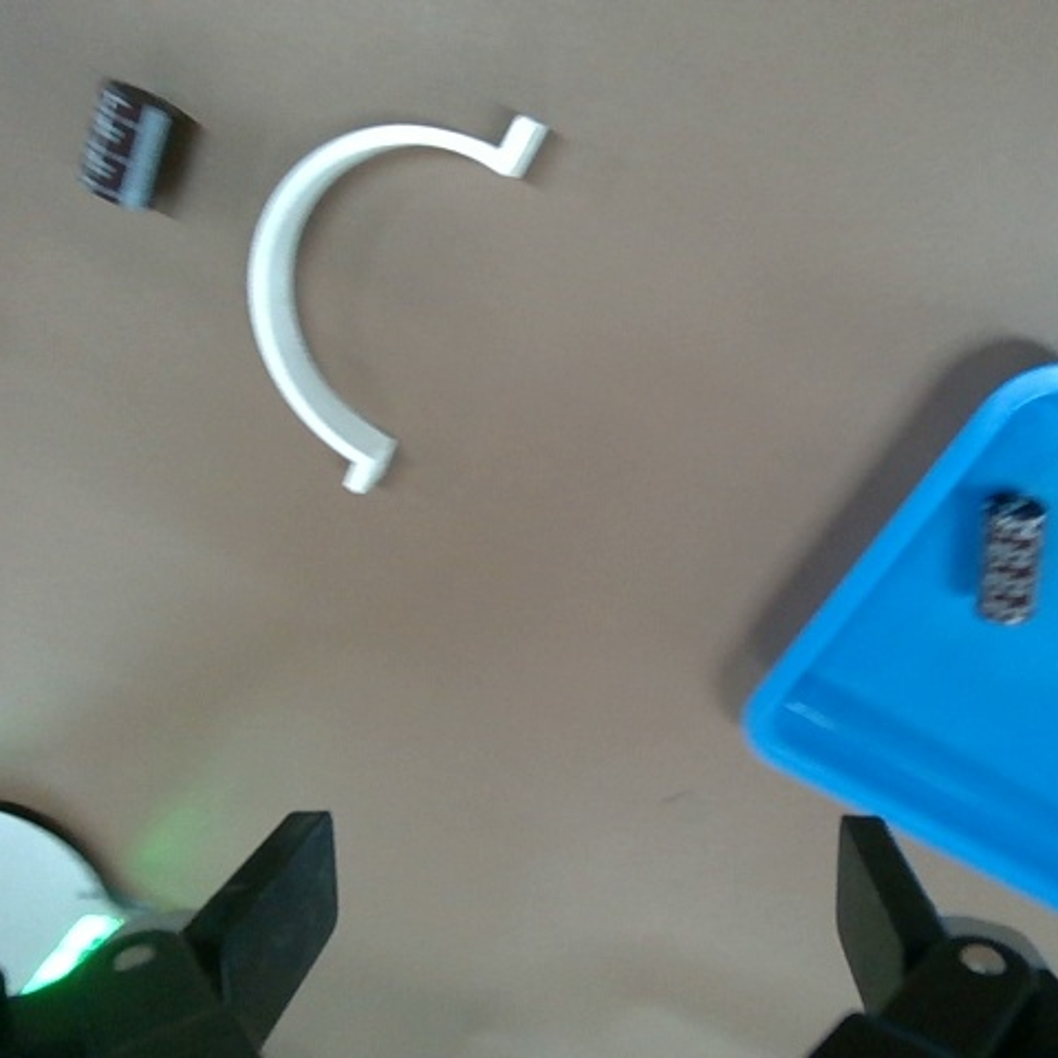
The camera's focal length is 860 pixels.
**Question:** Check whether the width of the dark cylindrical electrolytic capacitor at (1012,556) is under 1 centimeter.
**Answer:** no

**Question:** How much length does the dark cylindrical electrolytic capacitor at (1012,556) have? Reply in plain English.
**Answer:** The overall length of the dark cylindrical electrolytic capacitor at (1012,556) works out to 6.6 centimeters.

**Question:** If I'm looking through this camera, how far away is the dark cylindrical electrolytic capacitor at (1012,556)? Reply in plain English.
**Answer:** From the look of it, the dark cylindrical electrolytic capacitor at (1012,556) is 41.6 centimeters from the camera.

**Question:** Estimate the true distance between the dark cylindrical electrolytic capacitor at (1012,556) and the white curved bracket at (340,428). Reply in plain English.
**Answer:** Measured point to point, the dark cylindrical electrolytic capacitor at (1012,556) and the white curved bracket at (340,428) are 33.8 centimeters apart.

